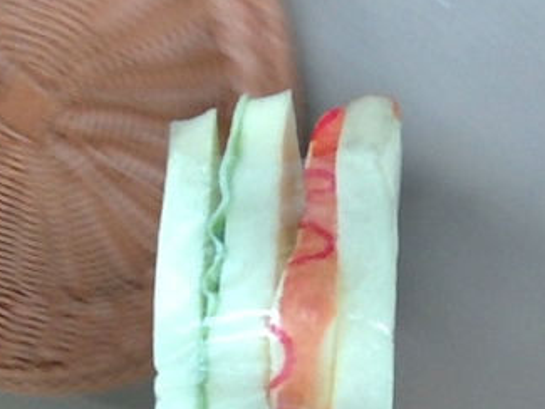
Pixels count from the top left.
If you measured from the camera, would the surface at (x=124, y=264) or the sandwich at (x=280, y=379) be closer?
sandwich at (x=280, y=379)

Which of the surface at (x=410, y=17) or the surface at (x=292, y=399) is the shorter distance from the camera?
surface at (x=292, y=399)

At what distance from the camera does the surface at (x=309, y=320) appear, in centimetres? Digits only.
11

Where along the depth axis is the surface at (x=138, y=354), counting from the camera, in centimetres? Digits only.
34

the surface at (x=371, y=320) or the surface at (x=512, y=19) nearer to camera
surface at (x=371, y=320)

